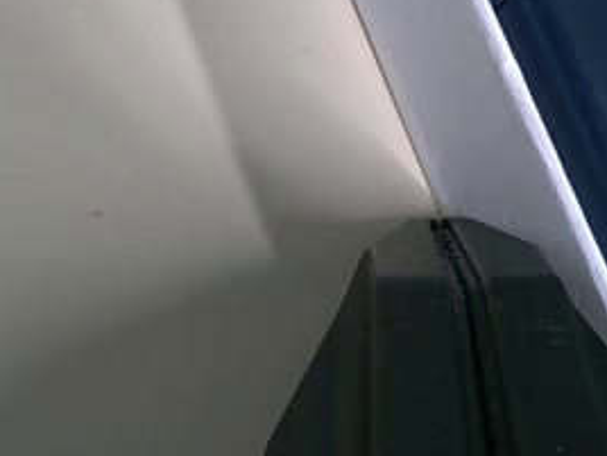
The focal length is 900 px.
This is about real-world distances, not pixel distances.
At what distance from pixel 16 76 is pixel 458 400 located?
0.191ft

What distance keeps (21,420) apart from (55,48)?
0.129 ft

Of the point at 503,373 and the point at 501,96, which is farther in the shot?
the point at 501,96

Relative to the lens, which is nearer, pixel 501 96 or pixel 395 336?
pixel 395 336

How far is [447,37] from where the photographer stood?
98mm

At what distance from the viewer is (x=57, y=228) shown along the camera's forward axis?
0.091 metres

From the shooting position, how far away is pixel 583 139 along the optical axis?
0.090 m

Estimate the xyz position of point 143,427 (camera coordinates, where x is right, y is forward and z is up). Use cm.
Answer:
(-1.5, 8.8, -1.9)

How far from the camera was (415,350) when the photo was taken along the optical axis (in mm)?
68

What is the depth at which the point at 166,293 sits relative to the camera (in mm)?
93

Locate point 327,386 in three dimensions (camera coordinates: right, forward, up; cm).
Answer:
(0.2, 6.8, -1.2)

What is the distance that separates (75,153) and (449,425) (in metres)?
0.051

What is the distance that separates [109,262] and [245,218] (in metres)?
0.016

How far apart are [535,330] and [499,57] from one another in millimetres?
33

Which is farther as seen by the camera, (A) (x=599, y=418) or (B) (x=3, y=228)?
(B) (x=3, y=228)

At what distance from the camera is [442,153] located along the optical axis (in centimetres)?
10.3

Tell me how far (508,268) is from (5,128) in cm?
5.2

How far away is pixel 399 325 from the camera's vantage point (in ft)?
0.233

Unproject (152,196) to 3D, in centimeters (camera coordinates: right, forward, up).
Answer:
(-1.6, 9.6, 0.3)

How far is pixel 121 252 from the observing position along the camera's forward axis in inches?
3.64

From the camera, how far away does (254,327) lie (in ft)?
0.314
